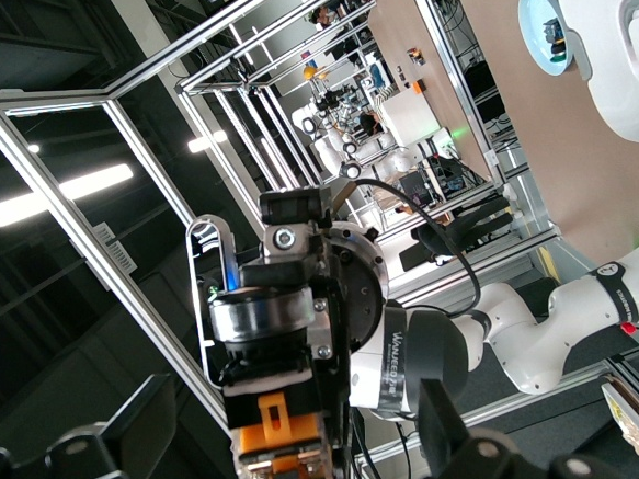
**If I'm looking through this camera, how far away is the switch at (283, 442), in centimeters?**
Looks like 13.3 centimeters.

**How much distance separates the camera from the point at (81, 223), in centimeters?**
Somewhere near 102.7 centimeters.

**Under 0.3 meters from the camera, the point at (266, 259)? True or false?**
true

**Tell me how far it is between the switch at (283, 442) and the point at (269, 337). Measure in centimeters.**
approx 3.3 centimeters

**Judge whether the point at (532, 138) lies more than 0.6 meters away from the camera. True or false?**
true

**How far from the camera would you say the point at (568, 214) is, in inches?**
About 50.9 inches.

